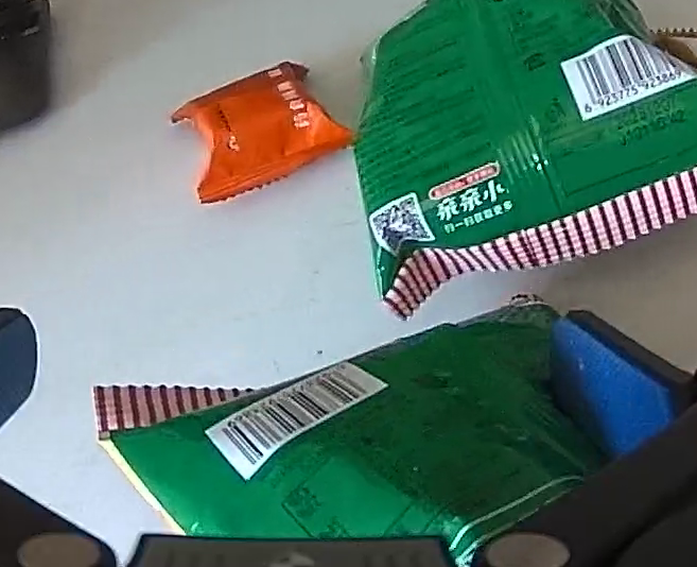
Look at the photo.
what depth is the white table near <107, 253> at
approximately 26.0 cm
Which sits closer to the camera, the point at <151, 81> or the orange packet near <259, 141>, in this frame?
the orange packet near <259, 141>
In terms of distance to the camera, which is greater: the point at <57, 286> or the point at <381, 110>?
the point at <57, 286>
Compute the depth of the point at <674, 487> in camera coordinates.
approximately 7.5 cm
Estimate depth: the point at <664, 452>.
approximately 8.2 cm
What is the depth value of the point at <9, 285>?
approximately 25.5 cm
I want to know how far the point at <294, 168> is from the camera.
approximately 26.1 cm
